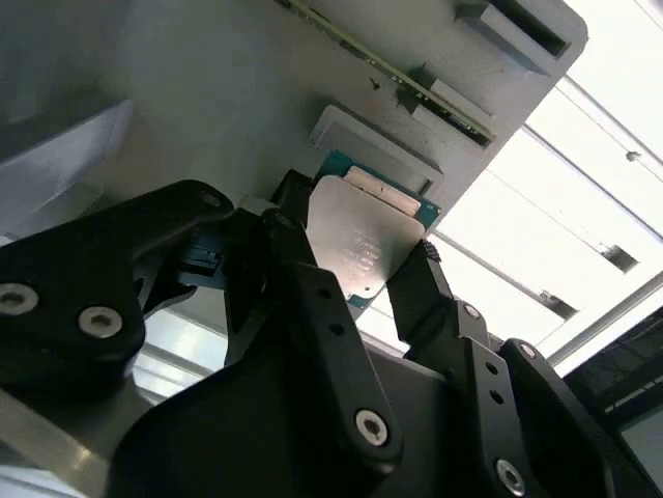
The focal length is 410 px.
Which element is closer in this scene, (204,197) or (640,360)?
(204,197)

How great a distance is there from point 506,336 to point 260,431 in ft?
0.692

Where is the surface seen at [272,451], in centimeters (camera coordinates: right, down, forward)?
(-0.9, 3.1, 6.2)

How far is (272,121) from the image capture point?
168 mm

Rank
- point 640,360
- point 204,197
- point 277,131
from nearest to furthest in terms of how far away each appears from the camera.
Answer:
point 204,197 → point 277,131 → point 640,360

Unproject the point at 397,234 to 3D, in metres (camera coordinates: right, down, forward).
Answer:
(0.024, -0.004, 0.149)

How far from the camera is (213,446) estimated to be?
59 millimetres

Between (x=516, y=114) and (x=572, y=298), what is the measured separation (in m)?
0.117

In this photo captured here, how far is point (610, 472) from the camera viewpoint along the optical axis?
0.083 metres

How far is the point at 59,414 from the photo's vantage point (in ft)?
0.186

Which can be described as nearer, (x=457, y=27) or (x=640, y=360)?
(x=457, y=27)

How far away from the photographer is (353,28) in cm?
15.1

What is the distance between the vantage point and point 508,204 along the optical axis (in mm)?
196

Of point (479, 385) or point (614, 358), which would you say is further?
point (614, 358)

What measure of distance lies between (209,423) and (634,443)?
1.381 meters

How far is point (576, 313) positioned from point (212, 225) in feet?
0.712

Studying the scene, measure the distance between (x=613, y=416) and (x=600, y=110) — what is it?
49.69 inches

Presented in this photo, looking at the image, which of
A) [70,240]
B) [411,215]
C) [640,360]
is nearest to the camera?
[70,240]

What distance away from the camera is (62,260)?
0.230ft

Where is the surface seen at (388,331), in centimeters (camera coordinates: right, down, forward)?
(3.4, 4.9, 23.8)

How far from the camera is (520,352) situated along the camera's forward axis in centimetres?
11.2

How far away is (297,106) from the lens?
0.542 ft
